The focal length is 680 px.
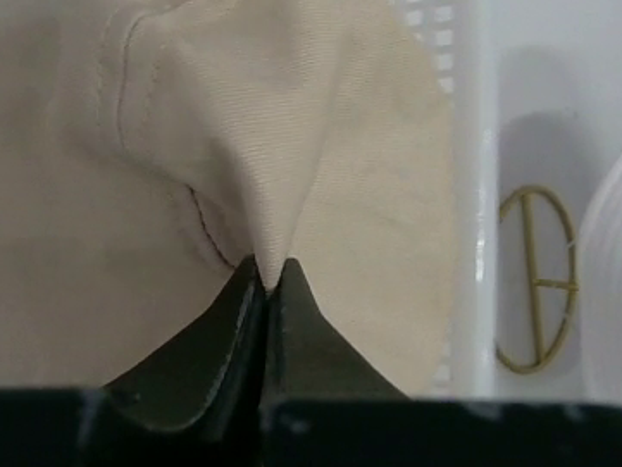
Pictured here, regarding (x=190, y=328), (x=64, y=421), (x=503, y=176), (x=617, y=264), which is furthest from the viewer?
(x=503, y=176)

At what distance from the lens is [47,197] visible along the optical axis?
6.16 inches

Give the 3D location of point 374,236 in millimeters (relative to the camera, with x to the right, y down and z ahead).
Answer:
(16, 1, 168)

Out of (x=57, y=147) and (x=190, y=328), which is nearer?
(x=190, y=328)

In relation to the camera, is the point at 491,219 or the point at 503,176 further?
the point at 503,176

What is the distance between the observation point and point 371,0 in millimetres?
149

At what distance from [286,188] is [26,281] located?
0.081 m

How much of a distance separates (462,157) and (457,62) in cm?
4.0

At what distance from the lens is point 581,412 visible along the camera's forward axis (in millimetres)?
34

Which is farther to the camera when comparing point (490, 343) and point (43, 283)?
point (490, 343)

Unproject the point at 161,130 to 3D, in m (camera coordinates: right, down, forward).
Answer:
(-0.028, -0.020, 0.128)

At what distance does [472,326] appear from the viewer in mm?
298

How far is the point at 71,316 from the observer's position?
0.164m

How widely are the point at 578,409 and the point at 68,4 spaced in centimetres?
13.5

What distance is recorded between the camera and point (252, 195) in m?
0.123

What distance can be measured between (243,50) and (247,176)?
27 millimetres

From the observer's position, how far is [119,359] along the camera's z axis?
15.6 cm

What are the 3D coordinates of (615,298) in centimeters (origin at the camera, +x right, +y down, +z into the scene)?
(17.9, 3.8, 40.2)

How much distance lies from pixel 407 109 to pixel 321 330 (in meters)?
0.082

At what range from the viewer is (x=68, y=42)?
0.438ft

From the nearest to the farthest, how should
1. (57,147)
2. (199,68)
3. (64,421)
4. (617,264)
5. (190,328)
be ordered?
(64,421) < (190,328) < (199,68) < (57,147) < (617,264)

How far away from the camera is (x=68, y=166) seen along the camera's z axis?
0.485 ft

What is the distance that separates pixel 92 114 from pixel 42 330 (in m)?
0.064
